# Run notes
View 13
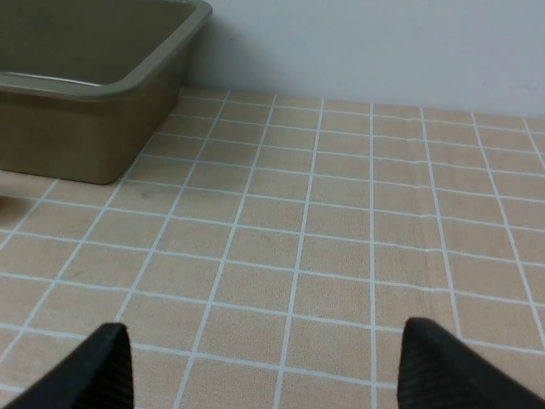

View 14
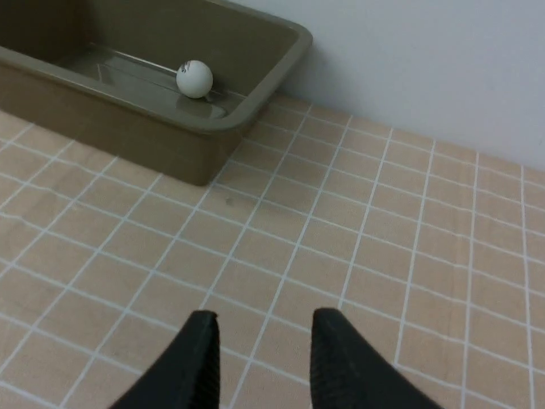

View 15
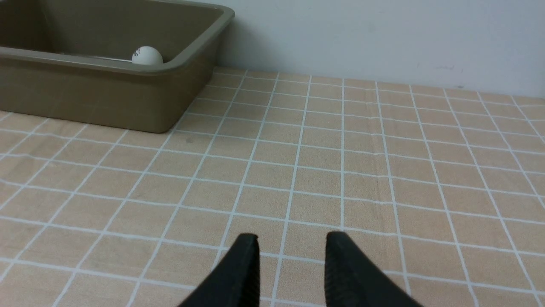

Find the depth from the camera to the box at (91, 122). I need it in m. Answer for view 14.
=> 0.457 m
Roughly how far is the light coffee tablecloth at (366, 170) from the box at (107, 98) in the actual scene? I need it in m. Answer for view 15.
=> 0.275 m
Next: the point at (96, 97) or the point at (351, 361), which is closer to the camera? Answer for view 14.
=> The point at (351, 361)
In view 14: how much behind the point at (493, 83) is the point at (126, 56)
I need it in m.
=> 0.082 m
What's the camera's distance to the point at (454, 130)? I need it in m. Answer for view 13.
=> 0.543 m
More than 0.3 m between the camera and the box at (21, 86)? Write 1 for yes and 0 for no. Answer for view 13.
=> 1
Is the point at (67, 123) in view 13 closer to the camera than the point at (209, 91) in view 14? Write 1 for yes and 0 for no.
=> 1
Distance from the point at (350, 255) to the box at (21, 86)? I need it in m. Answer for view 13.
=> 0.238 m
